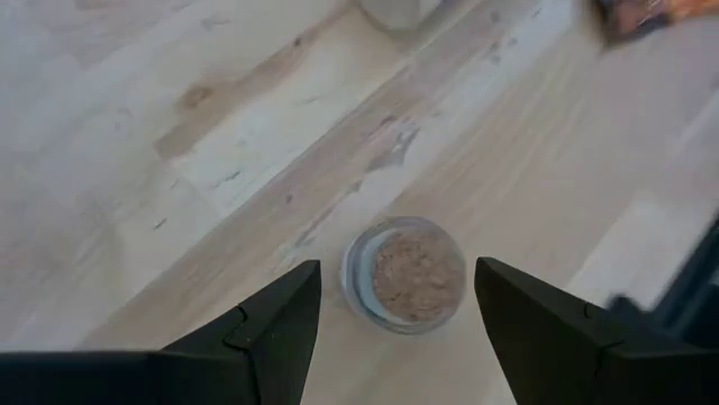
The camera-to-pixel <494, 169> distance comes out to 18.9 cm.
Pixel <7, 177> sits 15.5 cm from the camera.
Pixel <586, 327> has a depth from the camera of 6.3 cm.
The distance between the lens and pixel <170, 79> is 17.3 cm.
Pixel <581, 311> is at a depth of 7.0 cm.
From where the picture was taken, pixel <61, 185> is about 15.7 cm away.
